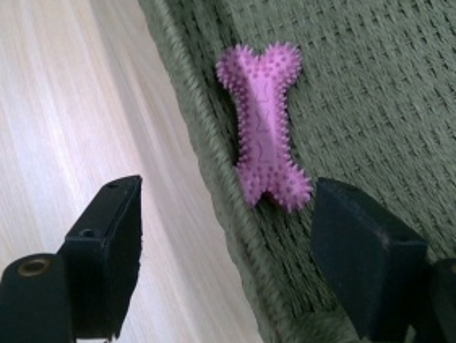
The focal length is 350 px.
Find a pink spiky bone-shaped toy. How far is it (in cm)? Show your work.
Location: (266, 127)
Opposite edges: (258, 56), (268, 195)
Span in the image = sqrt((268 - 258)^2 + (195 - 56)^2) = 139 px
Actual span ≈ 9.6 cm
Depth = focal length * actual span / span in the image = 350 * 9.6 / 139 = 24.2 cm
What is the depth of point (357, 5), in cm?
27.3
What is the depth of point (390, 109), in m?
0.257
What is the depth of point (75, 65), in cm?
28.8
